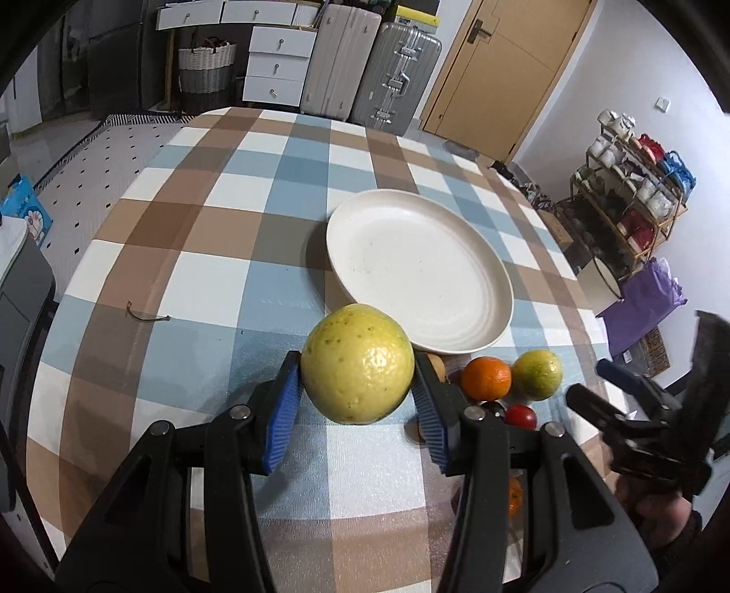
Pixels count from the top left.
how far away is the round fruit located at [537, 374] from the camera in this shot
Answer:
It's 19.1 centimeters away.
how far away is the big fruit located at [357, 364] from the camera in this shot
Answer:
It's 9.7 centimeters away.
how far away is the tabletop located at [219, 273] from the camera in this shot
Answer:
It's 21.0 centimeters away.
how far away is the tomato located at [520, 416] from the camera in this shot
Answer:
It's 17.6 centimeters away.
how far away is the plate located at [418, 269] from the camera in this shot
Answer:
It's 27.3 centimeters away.
